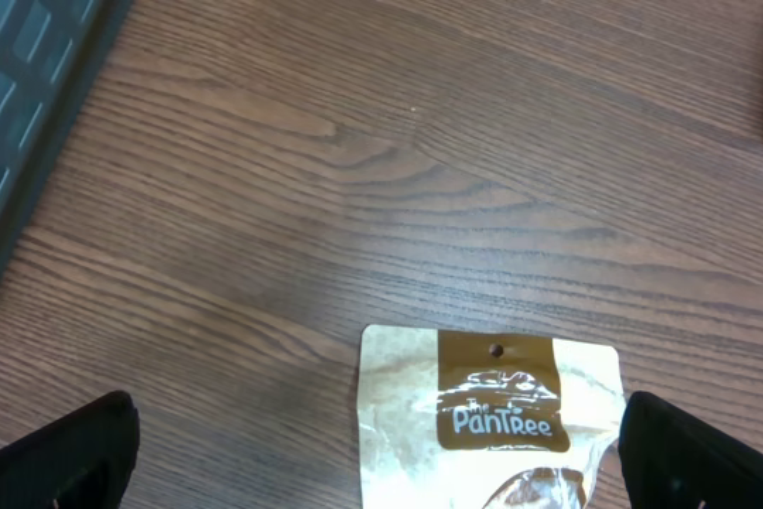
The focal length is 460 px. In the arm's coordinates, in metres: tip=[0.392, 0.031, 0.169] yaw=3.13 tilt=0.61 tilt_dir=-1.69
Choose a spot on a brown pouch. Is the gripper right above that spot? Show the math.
Brown pouch: pixel (491, 409)
Where the gripper would land: (347, 356)
Error right in the image ≈ 0.077 m
Error up in the image ≈ -0.026 m
Image right, in the arm's axes = (cos(yaw), sin(yaw)) = (cos(3.13), sin(3.13)) = (-1.000, 0.012)
Image up, in the arm's axes = (-sin(yaw), cos(yaw)) = (-0.012, -1.000)
Move = error right * image right + error up * image up = 0.077 * (-1.000, 0.012) + (-0.026) * (-0.012, -1.000) = (-0.077, 0.027) m
New position = tip + move = (0.392, 0.031) + (-0.077, 0.027) = (0.315, 0.058) m
Length of the move = sqrt((-0.077)^2 + 0.027^2) = 0.082 m
Lined up (within 0.02 m)? 0.082 >= 0.02, so no
